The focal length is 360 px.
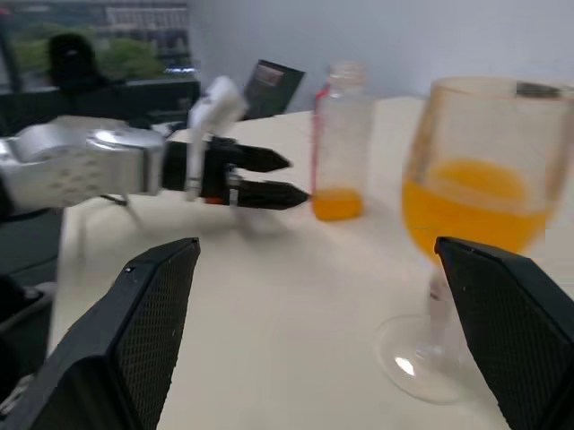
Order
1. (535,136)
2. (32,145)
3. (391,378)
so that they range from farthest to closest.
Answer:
(32,145)
(391,378)
(535,136)

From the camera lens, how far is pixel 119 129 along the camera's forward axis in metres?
0.332

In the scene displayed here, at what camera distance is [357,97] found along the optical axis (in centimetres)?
36.8

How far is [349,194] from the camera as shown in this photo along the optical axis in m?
0.395

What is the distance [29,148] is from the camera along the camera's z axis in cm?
28.6

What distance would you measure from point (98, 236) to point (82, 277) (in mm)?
65

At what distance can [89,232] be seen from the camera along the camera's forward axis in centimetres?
36.8

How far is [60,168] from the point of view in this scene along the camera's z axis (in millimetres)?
295

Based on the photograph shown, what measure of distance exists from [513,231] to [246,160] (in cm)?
27.3

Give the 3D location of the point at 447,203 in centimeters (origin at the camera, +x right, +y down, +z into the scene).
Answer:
(7.6, -0.6, 16.3)

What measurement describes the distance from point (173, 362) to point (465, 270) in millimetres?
74

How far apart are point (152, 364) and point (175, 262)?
23 millimetres

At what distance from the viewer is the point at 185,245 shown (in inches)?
3.63

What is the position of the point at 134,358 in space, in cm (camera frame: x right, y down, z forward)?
(-2.6, 2.5, 6.2)

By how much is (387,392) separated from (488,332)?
0.526 feet

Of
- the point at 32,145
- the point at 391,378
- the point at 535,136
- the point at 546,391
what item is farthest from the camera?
the point at 32,145

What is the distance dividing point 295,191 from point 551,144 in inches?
9.71

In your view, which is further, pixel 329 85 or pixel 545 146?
pixel 329 85

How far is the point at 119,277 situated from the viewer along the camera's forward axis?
0.073 metres

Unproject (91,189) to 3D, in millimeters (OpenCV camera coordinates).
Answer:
(-173, -25, 318)

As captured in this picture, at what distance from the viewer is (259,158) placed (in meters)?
0.399

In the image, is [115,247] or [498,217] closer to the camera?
[498,217]

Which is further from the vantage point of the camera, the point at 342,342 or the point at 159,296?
the point at 342,342
